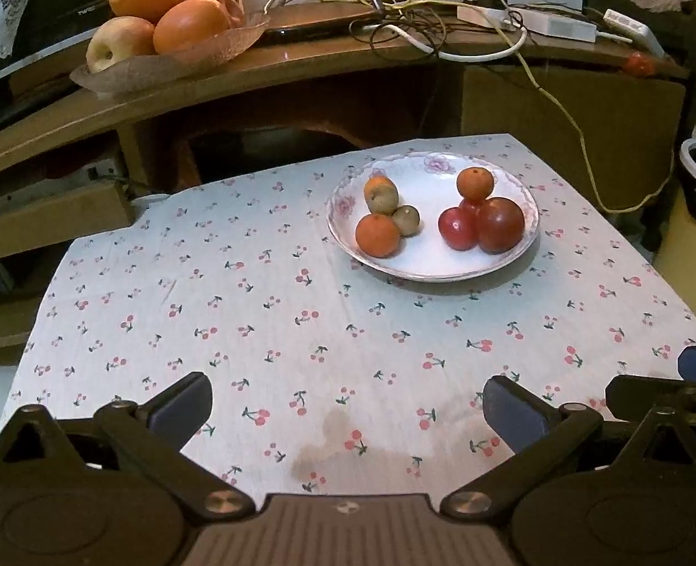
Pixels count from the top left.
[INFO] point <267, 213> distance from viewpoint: 41.5 cm.
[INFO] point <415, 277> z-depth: 29.0 cm.
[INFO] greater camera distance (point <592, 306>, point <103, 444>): Point <592, 306>.
